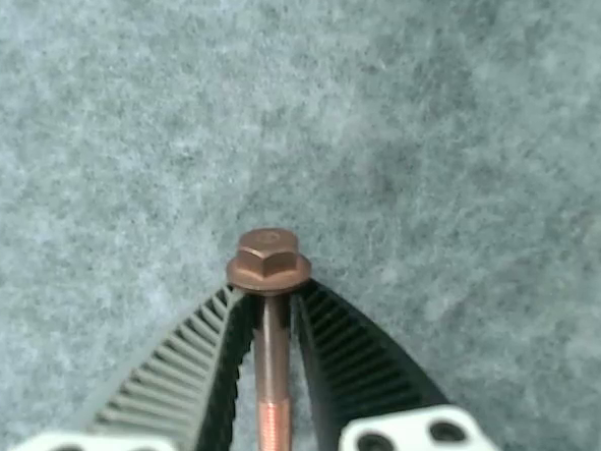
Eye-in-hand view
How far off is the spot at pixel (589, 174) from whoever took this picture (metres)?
Roughly 0.121 metres.

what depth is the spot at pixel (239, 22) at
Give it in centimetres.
Roughly 11.7 centimetres.

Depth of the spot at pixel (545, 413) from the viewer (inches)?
Roughly 5.3 inches.

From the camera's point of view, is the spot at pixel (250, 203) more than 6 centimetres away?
Yes.

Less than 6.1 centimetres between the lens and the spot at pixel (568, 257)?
No.

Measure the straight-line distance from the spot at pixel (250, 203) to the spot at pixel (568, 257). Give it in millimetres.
Roughly 89 millimetres.

